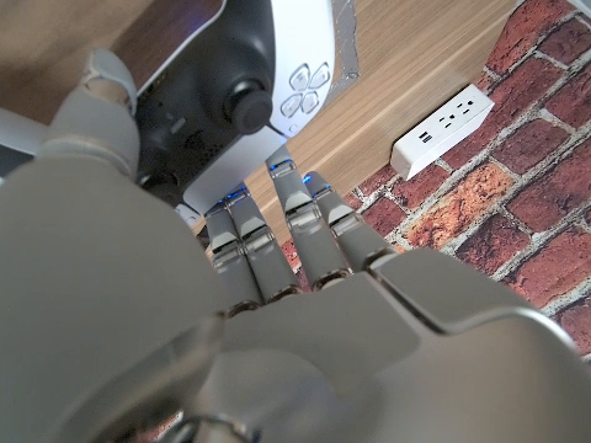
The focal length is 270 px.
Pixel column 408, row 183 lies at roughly 51.2 centimetres from the camera.
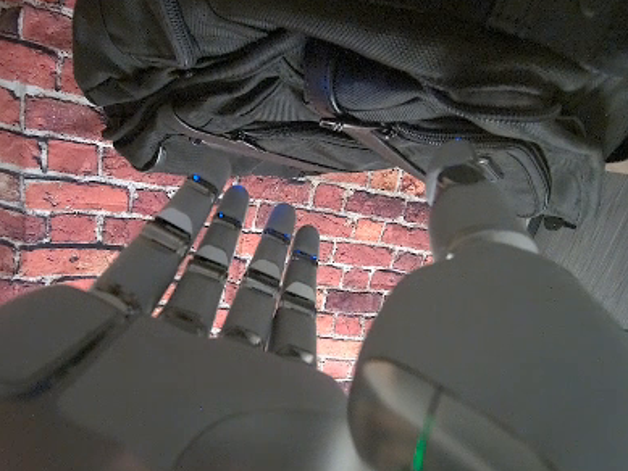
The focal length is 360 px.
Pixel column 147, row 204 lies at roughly 78.3 centimetres from the camera.
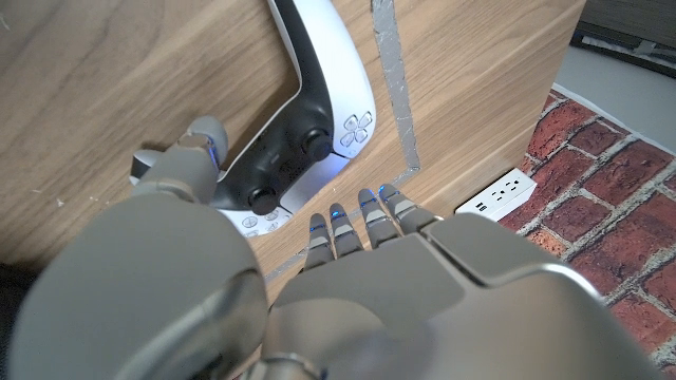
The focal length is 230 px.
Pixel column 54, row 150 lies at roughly 13.8 centimetres from the camera.
